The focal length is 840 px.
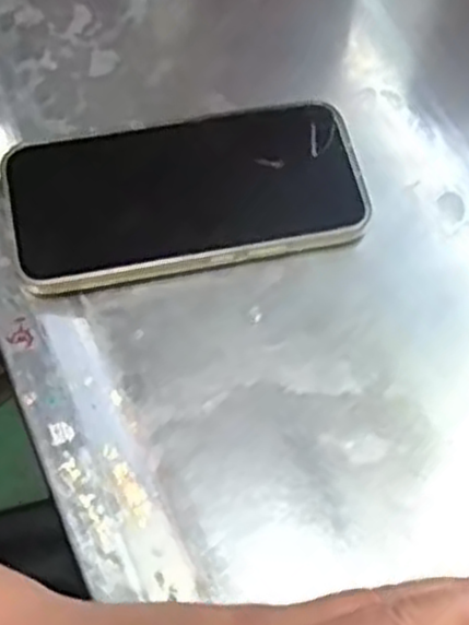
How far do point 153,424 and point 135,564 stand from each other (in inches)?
2.30

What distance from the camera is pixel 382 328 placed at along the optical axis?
370mm

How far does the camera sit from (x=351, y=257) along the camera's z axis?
38.4 cm

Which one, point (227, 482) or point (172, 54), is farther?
point (172, 54)

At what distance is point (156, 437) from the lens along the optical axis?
1.157 feet

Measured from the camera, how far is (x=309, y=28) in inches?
17.35

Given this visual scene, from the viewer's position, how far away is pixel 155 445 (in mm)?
351

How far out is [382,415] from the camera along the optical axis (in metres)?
0.356

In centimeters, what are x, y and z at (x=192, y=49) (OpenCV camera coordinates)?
(-2.0, -13.0, 43.3)

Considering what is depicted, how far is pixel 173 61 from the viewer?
432 millimetres

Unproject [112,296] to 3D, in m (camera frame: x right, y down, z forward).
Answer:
(-0.054, -0.007, 0.380)

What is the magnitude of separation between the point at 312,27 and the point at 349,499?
24.4 centimetres

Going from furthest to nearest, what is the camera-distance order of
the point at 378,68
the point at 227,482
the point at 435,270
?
the point at 378,68 > the point at 435,270 > the point at 227,482

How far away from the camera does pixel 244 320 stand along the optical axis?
0.371 m

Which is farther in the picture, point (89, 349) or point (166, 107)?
point (166, 107)

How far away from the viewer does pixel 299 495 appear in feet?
1.123

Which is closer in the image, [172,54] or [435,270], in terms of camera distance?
[435,270]

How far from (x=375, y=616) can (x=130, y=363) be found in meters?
0.172

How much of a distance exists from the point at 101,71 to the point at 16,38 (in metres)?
0.044

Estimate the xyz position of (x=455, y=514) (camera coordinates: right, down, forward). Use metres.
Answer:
(0.091, 0.083, 0.338)

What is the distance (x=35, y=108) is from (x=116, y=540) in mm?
209

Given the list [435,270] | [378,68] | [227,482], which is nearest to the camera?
[227,482]

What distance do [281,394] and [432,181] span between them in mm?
131
